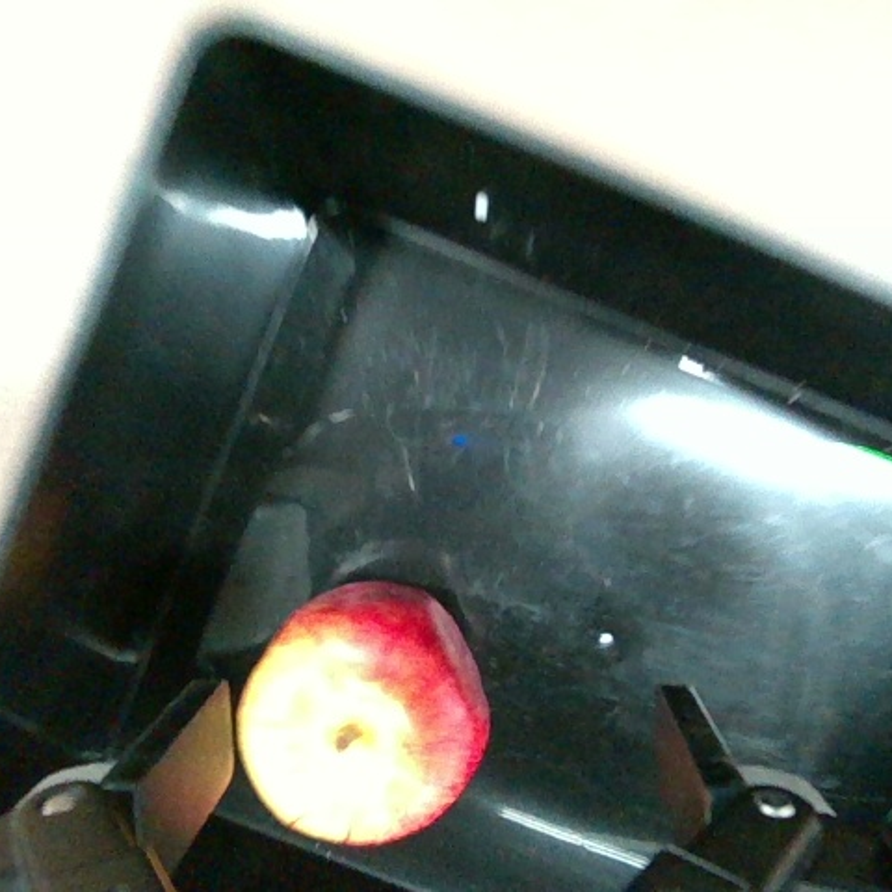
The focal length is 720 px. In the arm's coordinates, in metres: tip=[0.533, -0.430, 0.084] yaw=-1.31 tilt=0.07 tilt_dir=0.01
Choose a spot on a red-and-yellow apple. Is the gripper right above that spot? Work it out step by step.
Red-and-yellow apple: pixel (361, 714)
Spot straight below the gripper: (447, 684)
Error right in the picture ≈ -0.022 m
Error up in the picture ≈ -0.005 m
Picture right, in the arm's axes = (cos(yaw), sin(yaw)) = (cos(-1.31), sin(-1.31)) = (0.258, -0.966)
Picture up, in the arm's axes = (-sin(yaw), cos(yaw)) = (0.966, 0.258)
Move = error right × picture right + error up × picture up = -0.022 × (0.258, -0.966) + (-0.005) × (0.966, 0.258) = (-0.011, 0.020) m
Goal = tip + move = (0.533, -0.430) + (-0.011, 0.020) = (0.522, -0.410) m
Distance to move = √((-0.011)² + 0.020²) = 0.023 m
Lined up (within 0.02 m)? 0.023 ≥ 0.02, so no
